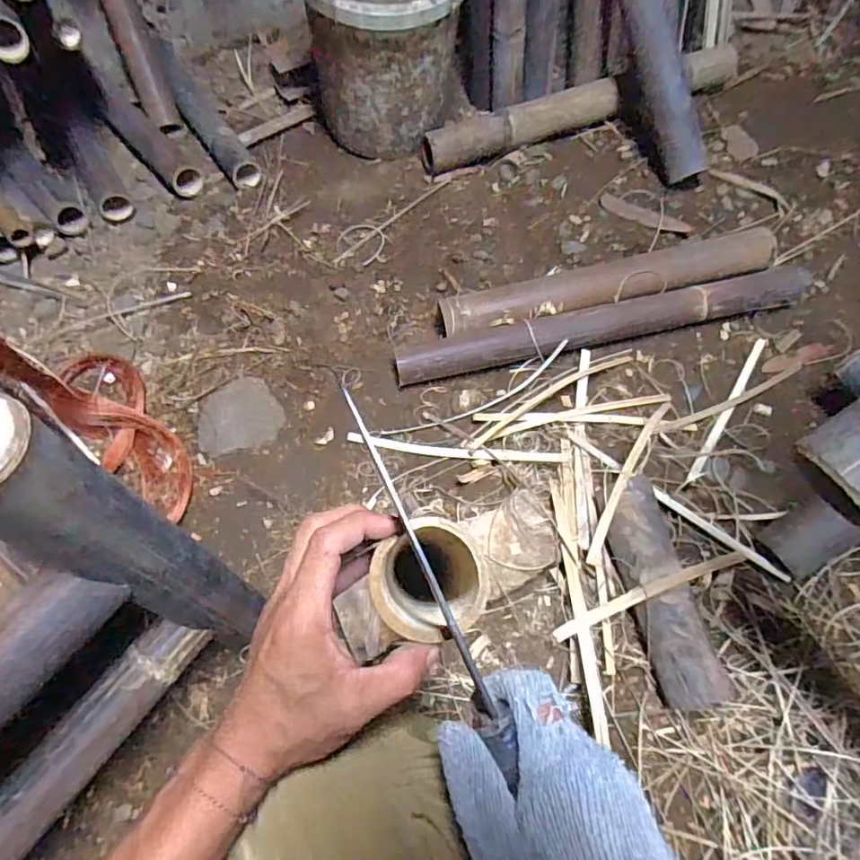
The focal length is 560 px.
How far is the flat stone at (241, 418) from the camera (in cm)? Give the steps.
Edge pixels: (197, 419), (285, 419)
Real span ≈ 14.0 cm
Span in the image = 285 - 197 = 88 px
Distance from the camera = focal length · real span / span in the image = 560 · 14.0 / 88 = 89.1 cm
